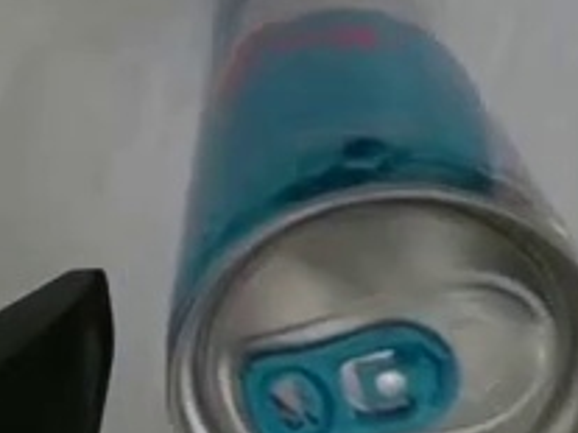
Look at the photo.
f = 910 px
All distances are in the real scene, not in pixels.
Could you work out the distance between the spot at (118, 336) and the spot at (484, 9)? Reply in plain English.
Answer: The 3D distance between the spot at (118, 336) and the spot at (484, 9) comes to 13.7 cm.
Q: distance between the spot at (470, 233) and the spot at (397, 68)? Reply in plain English.
Answer: The 3D distance between the spot at (470, 233) and the spot at (397, 68) comes to 3.8 cm.
The spot at (127, 266) or the spot at (397, 68), farther from camera? Reply in plain English.
Answer: Of the two, the spot at (127, 266) and the spot at (397, 68), the farther is the spot at (127, 266).
Estimate the distance from the camera to the spot at (484, 9). Reply in plain English.
Answer: Relative to the camera, the spot at (484, 9) sits at a depth of 22.4 cm.
What's the camera's distance to the spot at (118, 336)? Reply in plain English.
Answer: The spot at (118, 336) is at a depth of 26.4 cm.
What is the depth value of the spot at (470, 233)? Reply in plain English.
Answer: Looking through the camera, the spot at (470, 233) is about 10.1 cm away.
